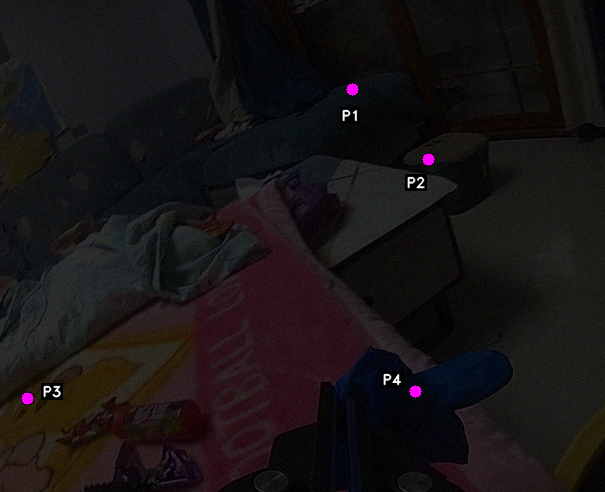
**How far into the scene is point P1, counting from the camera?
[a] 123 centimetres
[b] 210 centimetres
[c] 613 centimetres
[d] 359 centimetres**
[b]

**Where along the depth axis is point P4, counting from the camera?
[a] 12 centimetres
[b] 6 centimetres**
[a]

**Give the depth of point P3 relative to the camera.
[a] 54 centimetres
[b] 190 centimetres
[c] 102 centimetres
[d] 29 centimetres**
[a]

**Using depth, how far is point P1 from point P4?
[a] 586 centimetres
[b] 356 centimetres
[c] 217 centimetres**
[c]

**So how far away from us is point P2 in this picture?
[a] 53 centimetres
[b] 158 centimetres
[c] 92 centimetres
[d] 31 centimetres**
[b]

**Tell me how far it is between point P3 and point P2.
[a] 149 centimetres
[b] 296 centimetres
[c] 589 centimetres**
[a]

